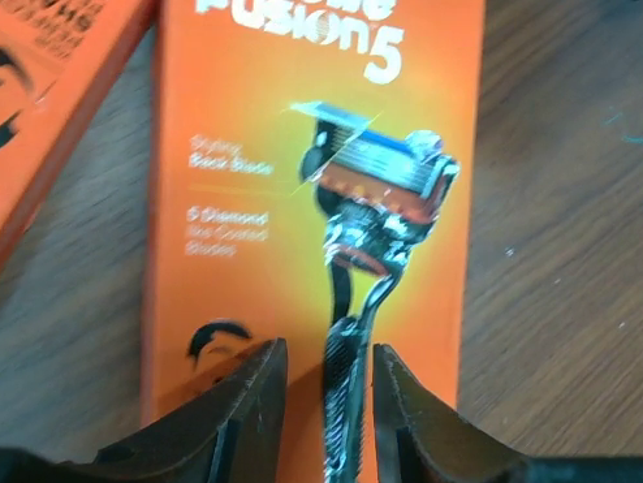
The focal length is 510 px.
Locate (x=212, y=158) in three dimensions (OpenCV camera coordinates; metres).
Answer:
(-0.029, -0.022, 0.141)

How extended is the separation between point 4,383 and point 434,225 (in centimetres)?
13.6

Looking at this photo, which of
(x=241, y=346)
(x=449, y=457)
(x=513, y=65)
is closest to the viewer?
(x=449, y=457)

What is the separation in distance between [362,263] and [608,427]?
0.546 ft

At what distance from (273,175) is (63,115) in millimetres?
54

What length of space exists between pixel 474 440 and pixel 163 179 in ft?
0.328

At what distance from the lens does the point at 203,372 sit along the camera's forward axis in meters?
0.141

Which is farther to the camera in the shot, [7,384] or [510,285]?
[510,285]

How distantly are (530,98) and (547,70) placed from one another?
0.015m

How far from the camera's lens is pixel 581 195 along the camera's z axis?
0.723 ft

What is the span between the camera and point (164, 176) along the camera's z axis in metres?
0.136

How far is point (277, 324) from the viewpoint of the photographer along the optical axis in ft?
0.490

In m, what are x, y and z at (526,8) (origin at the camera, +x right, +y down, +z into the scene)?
(0.084, -0.096, 0.208)

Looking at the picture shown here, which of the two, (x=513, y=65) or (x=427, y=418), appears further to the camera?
(x=513, y=65)

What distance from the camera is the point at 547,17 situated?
0.211m

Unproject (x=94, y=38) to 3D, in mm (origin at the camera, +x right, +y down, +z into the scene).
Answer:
(-56, -50, 131)

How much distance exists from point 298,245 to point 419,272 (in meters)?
0.043

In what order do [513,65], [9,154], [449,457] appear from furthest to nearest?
[513,65] > [9,154] > [449,457]

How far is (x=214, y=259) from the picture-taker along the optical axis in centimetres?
14.2

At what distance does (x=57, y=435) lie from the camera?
0.150 meters

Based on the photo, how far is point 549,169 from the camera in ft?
0.700

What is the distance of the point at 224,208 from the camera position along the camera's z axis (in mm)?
142

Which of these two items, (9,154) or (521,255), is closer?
(9,154)
